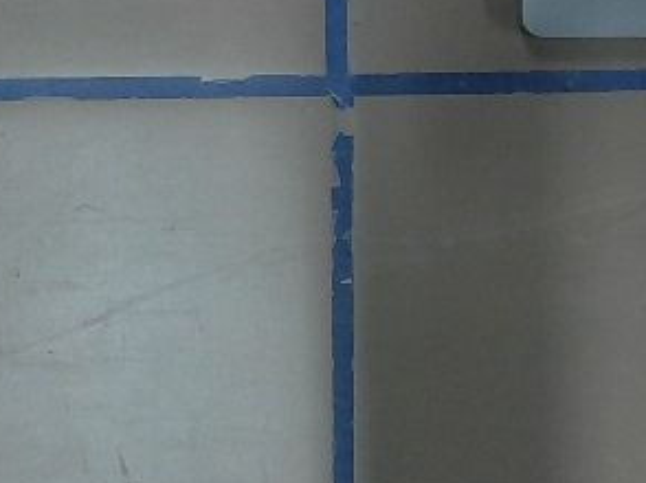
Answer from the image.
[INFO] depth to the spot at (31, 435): 486 mm.
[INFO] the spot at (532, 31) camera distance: 447 mm.
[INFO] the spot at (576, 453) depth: 491 mm.
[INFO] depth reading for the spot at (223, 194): 465 mm.
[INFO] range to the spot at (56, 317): 475 mm.
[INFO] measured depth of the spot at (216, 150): 462 mm.
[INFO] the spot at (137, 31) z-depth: 451 mm.
